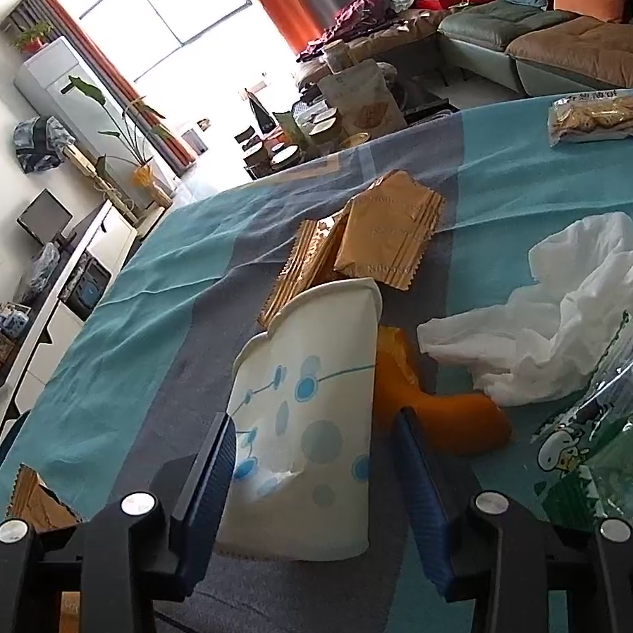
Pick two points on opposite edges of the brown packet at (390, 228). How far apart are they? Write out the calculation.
Real span ~ 3.6 cm
Edges: (348, 214), (429, 241)
Span in pixels = sqrt((429 - 348)**2 + (241 - 214)**2) = 85 px
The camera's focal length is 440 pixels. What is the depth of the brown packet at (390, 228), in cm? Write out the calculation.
Depth = focal length * real span / span in pixels = 440 * 3.6 / 85 = 18.6 cm
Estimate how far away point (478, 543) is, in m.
0.071
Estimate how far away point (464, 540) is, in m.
0.072
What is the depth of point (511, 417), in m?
0.130
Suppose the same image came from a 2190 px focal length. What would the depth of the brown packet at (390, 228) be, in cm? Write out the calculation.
Depth = focal length * real span / span in pixels = 2190 * 3.6 / 85 = 92.8 cm
